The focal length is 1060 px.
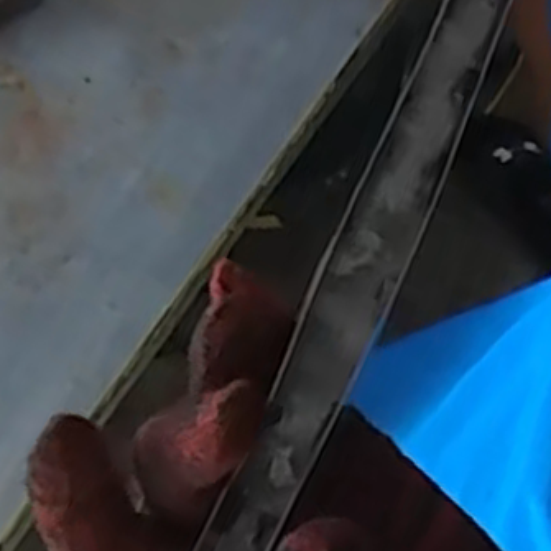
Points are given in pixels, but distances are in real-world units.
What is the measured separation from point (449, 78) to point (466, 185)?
0.93 meters

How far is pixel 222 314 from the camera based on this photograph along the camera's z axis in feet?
0.86

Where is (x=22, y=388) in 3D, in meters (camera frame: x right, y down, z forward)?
(-0.122, 0.055, 0.531)

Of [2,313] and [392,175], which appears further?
[2,313]

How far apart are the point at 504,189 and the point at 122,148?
30.77 inches

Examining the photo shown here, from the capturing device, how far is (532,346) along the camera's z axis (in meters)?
0.51

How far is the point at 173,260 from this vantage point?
53.1 centimetres

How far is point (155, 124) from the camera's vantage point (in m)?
0.55

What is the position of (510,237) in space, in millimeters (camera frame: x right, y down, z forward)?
(287, -46, 1275)

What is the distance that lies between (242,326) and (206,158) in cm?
28.4

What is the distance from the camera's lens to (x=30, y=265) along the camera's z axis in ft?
1.77

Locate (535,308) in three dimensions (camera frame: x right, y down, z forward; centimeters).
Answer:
(13.4, 1.7, 53.9)

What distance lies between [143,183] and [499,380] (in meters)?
0.20

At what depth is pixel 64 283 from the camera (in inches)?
21.11

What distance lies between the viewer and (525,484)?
0.47 m

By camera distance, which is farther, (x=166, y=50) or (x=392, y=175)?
(x=166, y=50)

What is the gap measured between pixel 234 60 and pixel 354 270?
261 mm

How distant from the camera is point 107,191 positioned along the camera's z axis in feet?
1.77

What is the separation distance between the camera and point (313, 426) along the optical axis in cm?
29.8

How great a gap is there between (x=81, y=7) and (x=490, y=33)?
11.10 inches
